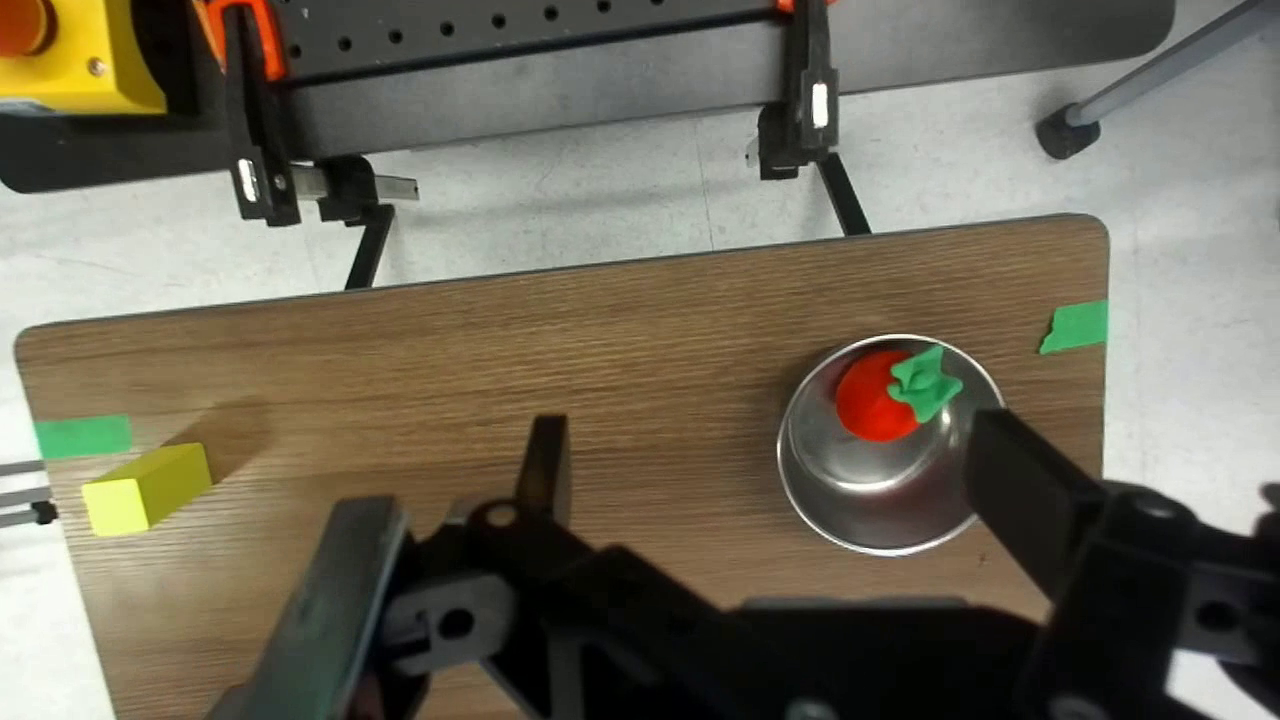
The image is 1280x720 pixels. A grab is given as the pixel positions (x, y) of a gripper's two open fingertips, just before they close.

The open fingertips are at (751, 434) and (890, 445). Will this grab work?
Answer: Yes

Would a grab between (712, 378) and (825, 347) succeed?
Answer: No

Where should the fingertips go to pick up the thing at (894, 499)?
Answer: [[754, 422], [901, 445]]

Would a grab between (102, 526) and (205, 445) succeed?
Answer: Yes

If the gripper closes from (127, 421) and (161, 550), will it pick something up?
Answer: Yes

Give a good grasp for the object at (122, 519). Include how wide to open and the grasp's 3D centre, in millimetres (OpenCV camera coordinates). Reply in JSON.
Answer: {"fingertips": [[138, 549], [171, 424]], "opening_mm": 81, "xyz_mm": [-275, 71, 414]}

